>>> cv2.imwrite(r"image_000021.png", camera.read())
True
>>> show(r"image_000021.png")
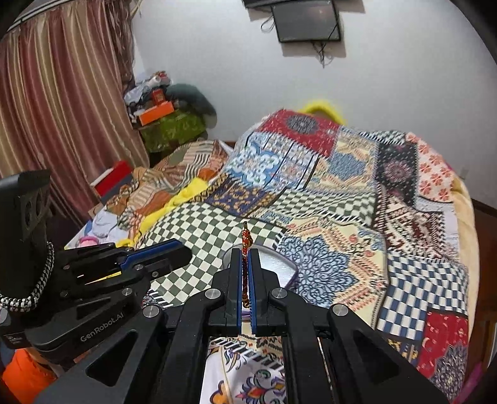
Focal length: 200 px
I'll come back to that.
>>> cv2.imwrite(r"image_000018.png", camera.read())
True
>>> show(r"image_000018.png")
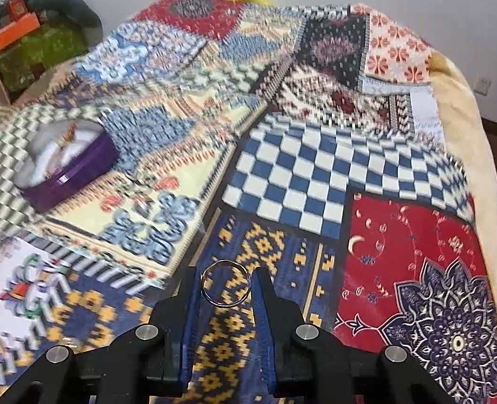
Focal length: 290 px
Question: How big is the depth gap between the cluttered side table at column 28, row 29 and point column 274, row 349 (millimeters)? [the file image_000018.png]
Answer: 905 millimetres

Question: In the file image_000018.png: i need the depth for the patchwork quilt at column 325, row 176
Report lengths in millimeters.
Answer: 221 millimetres

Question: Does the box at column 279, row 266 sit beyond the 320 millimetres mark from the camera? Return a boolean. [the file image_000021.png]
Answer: false

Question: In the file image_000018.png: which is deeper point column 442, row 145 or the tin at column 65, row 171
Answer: point column 442, row 145

